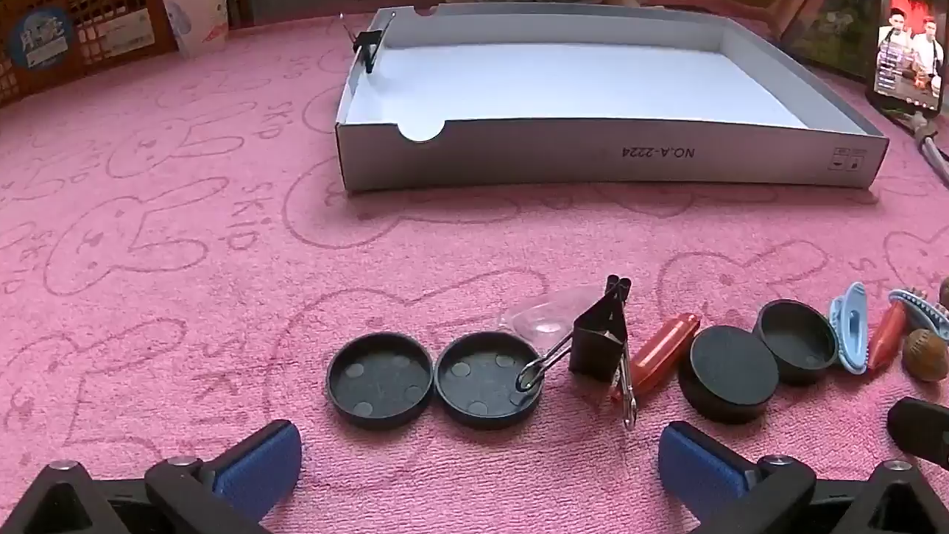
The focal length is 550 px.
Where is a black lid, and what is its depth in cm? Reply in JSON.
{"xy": [381, 377], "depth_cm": 17.3}
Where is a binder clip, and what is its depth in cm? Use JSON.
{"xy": [594, 347], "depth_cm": 16.1}
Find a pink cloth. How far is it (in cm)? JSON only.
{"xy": [144, 264], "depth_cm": 21.9}
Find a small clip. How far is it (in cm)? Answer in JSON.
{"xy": [925, 317], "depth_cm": 17.7}
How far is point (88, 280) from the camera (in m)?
0.213
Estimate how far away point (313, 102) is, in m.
0.338
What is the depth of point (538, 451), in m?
0.158
